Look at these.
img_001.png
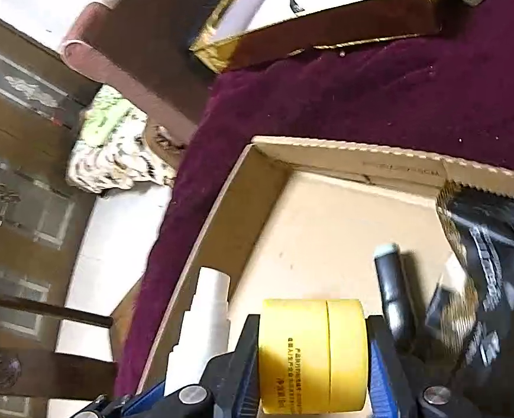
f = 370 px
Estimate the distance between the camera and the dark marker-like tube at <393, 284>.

14.8 cm

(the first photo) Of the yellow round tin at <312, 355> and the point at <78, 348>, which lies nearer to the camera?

The yellow round tin at <312, 355>

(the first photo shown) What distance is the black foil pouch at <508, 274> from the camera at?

9.6 cm

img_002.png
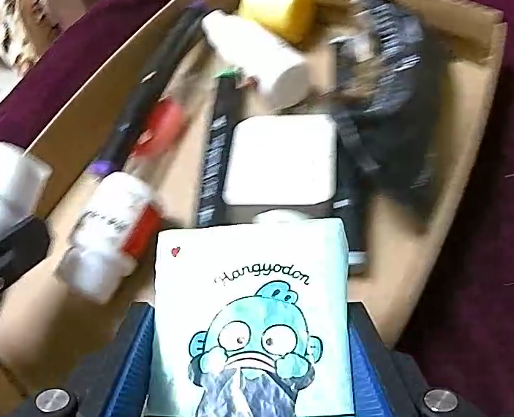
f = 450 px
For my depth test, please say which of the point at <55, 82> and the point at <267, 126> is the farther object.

The point at <55, 82>

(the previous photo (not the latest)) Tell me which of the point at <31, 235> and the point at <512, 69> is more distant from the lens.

The point at <31, 235>

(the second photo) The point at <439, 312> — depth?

17.8 cm

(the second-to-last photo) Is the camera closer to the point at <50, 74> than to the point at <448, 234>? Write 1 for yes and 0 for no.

0

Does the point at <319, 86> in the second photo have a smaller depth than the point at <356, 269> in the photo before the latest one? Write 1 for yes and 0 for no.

0

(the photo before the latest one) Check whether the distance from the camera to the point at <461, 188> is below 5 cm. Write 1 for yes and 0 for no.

0

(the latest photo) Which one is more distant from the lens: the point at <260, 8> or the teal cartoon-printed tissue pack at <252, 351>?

The point at <260, 8>

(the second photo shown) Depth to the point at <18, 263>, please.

15.1 cm

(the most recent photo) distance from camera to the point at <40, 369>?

19.7 cm

